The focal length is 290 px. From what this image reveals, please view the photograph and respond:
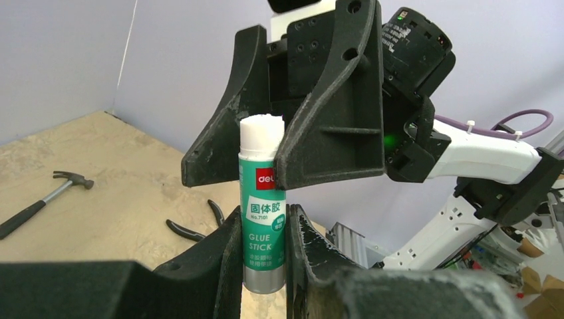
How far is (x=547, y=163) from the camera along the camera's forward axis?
1.225 feet

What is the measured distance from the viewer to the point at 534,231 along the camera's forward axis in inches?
48.49

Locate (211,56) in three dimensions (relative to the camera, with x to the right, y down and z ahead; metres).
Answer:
(-0.187, -0.263, 0.712)

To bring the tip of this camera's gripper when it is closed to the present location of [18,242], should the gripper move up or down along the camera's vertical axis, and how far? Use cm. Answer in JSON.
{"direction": "down", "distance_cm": 9.5}

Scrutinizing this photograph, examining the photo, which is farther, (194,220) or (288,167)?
(194,220)

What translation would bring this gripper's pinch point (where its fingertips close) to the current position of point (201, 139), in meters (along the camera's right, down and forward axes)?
(-0.037, -0.036, 0.003)

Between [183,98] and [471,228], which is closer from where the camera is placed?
[471,228]

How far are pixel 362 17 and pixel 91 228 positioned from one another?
544mm

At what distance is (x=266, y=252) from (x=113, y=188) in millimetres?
578

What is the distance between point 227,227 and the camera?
112 millimetres

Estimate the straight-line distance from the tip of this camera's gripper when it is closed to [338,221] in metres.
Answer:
0.755

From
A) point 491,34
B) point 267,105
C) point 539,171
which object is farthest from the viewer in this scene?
point 491,34

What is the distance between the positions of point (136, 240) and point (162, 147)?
320 mm

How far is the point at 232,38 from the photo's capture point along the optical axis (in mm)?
686

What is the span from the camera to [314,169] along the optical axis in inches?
4.62

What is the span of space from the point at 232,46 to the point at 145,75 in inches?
10.34

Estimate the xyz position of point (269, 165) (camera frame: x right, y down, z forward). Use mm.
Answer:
(-7, 1, 112)

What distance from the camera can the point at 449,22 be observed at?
23.54 inches

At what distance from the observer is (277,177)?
111mm

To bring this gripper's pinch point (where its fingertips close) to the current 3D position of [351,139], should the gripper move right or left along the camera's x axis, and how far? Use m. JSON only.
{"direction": "right", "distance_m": 0.041}

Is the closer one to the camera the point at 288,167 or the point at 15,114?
the point at 288,167

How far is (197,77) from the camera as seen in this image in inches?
29.17

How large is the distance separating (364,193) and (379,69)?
2.300ft

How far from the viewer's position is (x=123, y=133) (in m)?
0.736

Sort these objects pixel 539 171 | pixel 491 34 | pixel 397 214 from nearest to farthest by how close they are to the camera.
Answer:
pixel 539 171, pixel 491 34, pixel 397 214

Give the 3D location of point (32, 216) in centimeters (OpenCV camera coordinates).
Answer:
(-41.0, 8.9, 45.7)

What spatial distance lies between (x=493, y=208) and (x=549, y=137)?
412 mm
